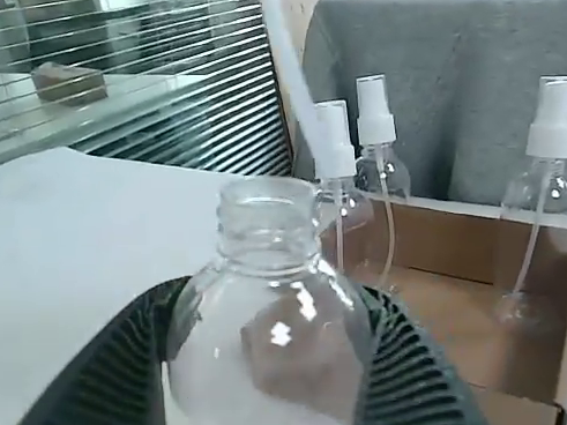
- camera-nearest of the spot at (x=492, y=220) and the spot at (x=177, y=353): spot at (x=177, y=353)
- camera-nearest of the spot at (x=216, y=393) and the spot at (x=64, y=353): spot at (x=216, y=393)
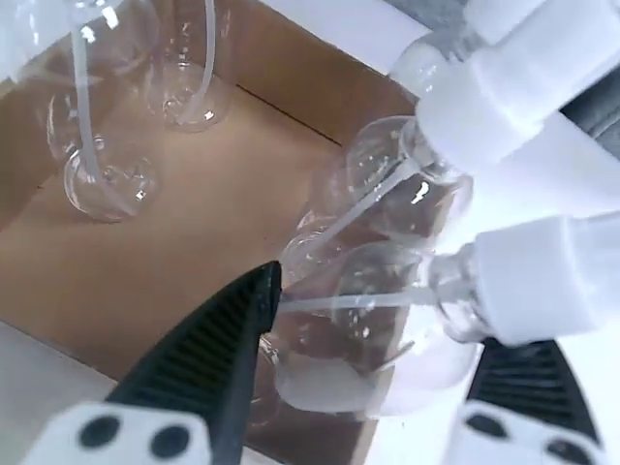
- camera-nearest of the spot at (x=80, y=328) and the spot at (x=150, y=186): spot at (x=80, y=328)
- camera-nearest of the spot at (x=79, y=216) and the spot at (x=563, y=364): spot at (x=563, y=364)
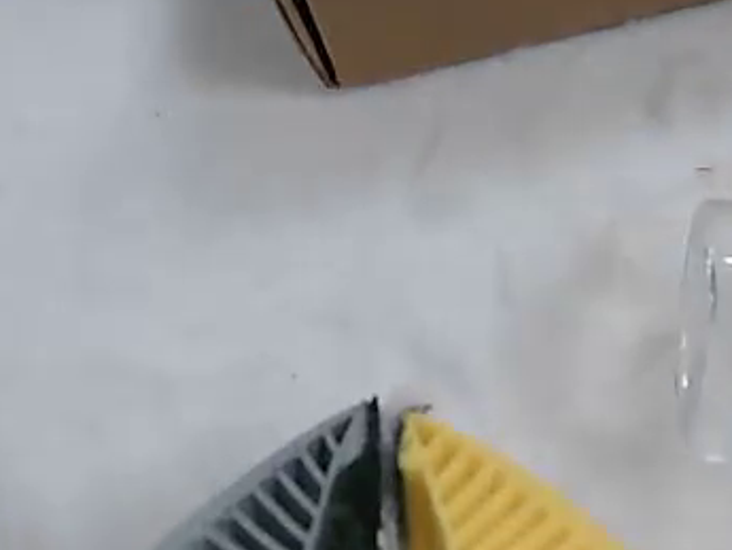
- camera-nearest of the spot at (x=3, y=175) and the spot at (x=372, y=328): spot at (x=372, y=328)
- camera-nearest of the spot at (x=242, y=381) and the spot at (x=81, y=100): spot at (x=242, y=381)
